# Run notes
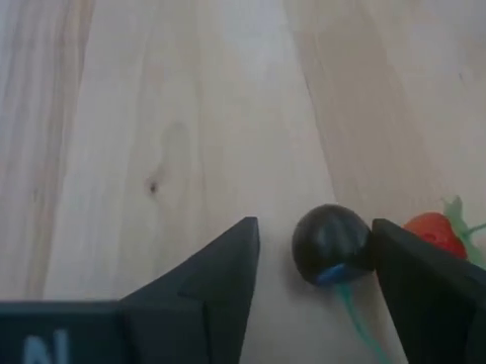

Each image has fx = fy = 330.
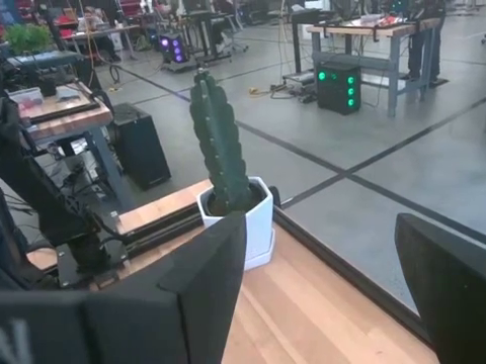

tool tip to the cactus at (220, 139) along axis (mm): 411
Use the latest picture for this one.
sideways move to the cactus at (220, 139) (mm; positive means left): 120
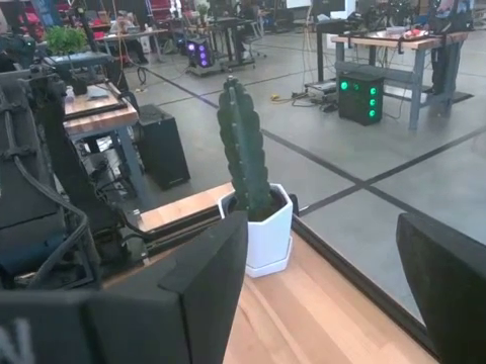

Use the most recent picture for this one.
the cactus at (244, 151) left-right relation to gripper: left
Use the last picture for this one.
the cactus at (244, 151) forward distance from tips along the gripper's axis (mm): 419
